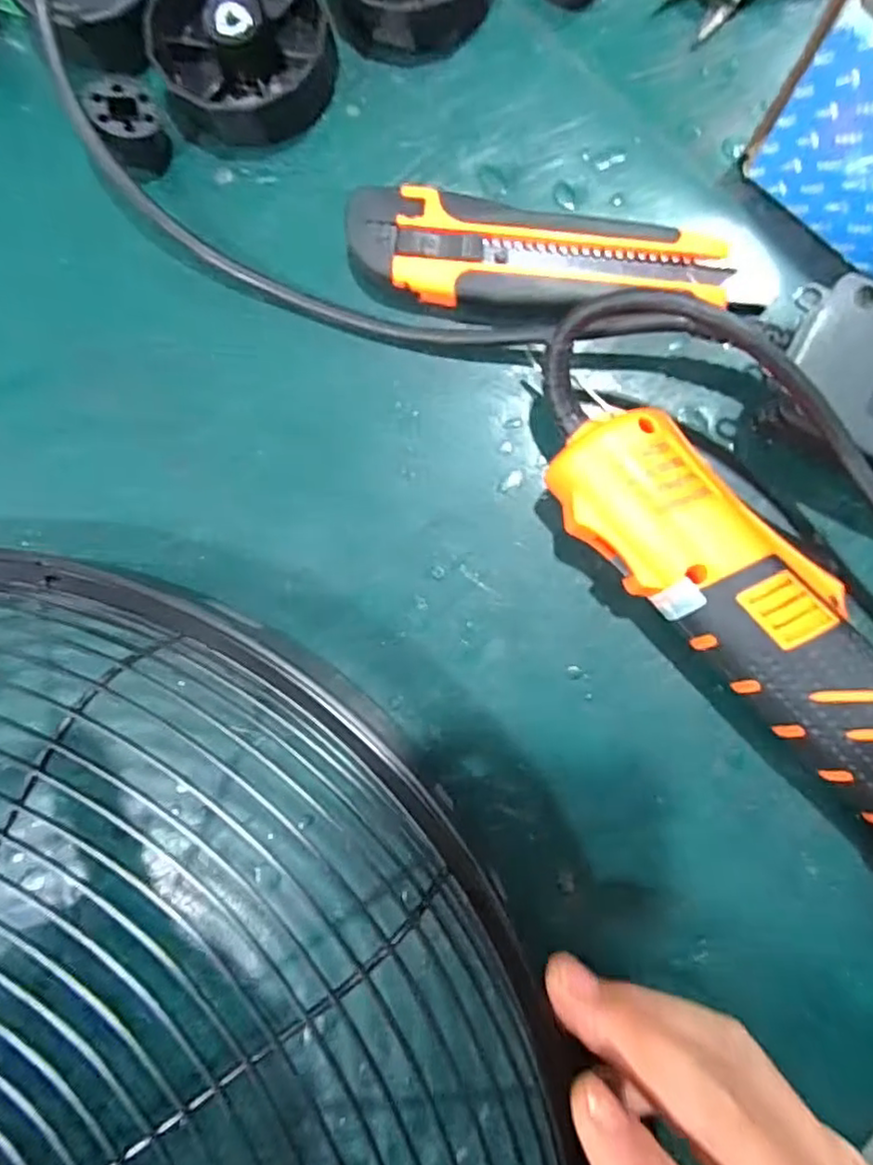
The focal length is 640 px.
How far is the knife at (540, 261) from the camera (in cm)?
24.3
